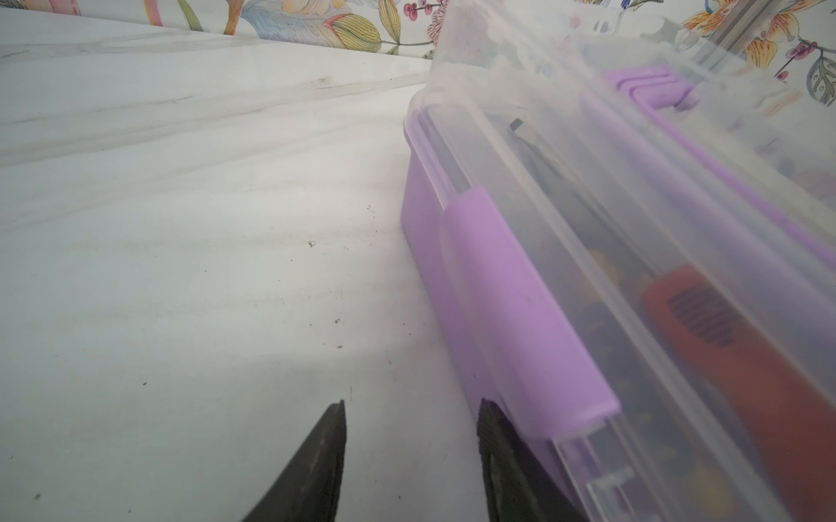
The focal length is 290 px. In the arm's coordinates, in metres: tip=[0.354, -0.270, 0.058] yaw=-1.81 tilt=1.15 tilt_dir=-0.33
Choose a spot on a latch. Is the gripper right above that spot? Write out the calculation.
Latch: pixel (520, 316)
Spot straight below the gripper: (389, 446)
Error right in the picture ≈ 0.022 m
Error up in the picture ≈ 0.017 m
Picture right, in the arm's axes = (cos(yaw), sin(yaw)) = (cos(-1.81), sin(-1.81)) = (-0.237, -0.972)
Picture up, in the arm's axes = (-sin(yaw), cos(yaw)) = (0.972, -0.237)
Move = error right * picture right + error up * picture up = 0.022 * (-0.237, -0.972) + 0.017 * (0.972, -0.237) = (0.011, -0.025) m
Goal = tip + move = (0.354, -0.270) + (0.011, -0.025) = (0.365, -0.295) m
Length of the move = sqrt(0.011^2 + (-0.025)^2) = 0.027 m
Lined up (within 0.02 m)? 0.027 >= 0.02, so no
